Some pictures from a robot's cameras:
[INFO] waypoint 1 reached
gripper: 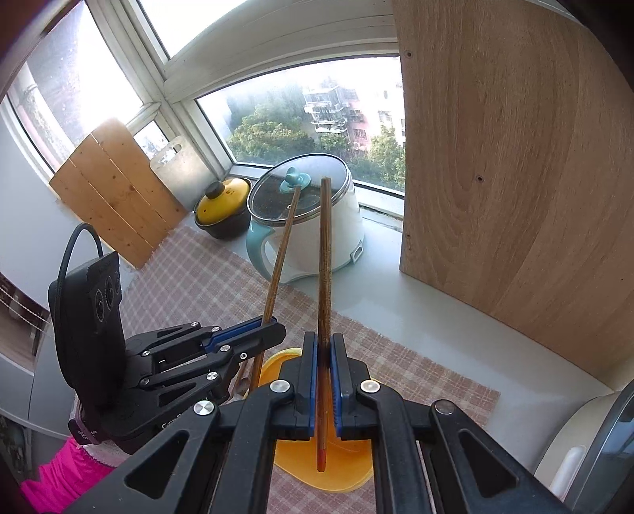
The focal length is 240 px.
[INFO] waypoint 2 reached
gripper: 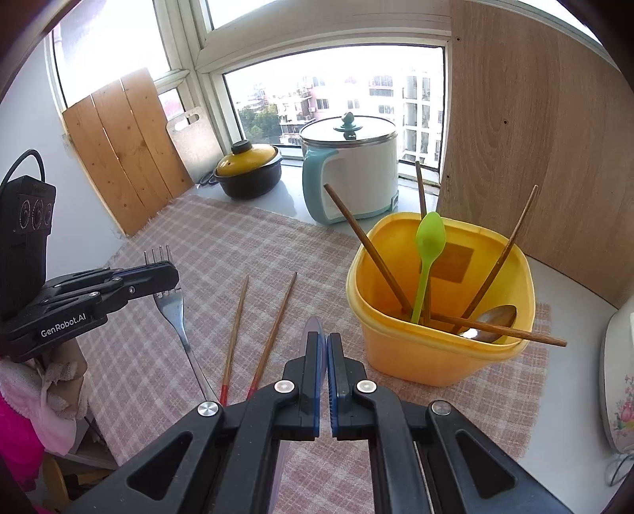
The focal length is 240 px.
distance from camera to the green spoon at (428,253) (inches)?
7.2 in
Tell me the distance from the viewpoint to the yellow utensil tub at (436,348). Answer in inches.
5.2 in
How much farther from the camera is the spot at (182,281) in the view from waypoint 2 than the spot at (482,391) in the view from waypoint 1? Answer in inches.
5.4 in
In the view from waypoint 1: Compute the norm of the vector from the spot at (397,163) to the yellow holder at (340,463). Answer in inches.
18.7 in
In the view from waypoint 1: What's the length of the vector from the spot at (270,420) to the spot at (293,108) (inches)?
20.9 in
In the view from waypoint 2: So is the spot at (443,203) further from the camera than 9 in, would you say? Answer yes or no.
yes
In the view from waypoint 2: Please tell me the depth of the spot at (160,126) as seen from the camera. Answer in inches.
19.1 in
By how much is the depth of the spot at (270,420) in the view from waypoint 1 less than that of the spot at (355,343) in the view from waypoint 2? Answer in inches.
8.5 in
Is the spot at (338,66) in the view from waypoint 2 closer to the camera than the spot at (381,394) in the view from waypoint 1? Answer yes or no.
no
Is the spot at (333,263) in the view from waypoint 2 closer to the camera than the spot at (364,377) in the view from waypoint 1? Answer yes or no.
no
